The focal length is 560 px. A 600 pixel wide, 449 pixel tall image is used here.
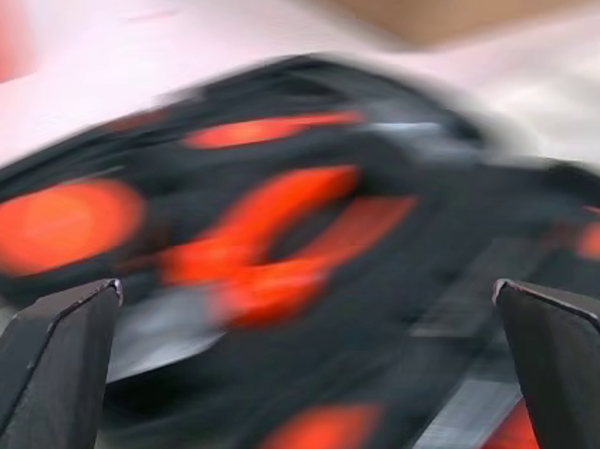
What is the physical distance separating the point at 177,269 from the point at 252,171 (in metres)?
0.063

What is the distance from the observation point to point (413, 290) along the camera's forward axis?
0.646 feet

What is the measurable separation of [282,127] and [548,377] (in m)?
0.195

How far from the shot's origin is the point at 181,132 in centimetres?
25.9

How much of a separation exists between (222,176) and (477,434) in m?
0.137

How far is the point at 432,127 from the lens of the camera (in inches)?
11.42

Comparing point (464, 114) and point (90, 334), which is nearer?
point (90, 334)

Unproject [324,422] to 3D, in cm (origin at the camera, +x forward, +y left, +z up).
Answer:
(15.3, -0.7, -5.5)

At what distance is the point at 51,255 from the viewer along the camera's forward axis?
18.6 cm

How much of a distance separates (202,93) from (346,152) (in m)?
0.083

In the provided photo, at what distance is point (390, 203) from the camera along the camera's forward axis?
0.238 metres

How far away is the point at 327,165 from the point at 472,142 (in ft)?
0.268

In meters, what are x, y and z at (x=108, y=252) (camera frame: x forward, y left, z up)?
(0.191, 0.066, -0.010)

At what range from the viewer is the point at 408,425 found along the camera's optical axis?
6.41 inches

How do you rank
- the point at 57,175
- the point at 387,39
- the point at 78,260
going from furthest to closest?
the point at 387,39 → the point at 57,175 → the point at 78,260

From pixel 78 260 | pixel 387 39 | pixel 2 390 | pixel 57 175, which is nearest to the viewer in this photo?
pixel 2 390

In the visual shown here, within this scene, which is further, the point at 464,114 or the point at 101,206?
the point at 464,114

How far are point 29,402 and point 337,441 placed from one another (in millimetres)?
105

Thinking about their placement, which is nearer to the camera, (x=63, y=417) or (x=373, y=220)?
(x=63, y=417)

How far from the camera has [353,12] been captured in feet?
1.427

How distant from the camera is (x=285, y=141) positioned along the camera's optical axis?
257 mm

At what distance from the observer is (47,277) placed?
17.8 cm

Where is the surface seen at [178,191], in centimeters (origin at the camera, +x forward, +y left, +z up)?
(22.7, 4.9, 1.3)
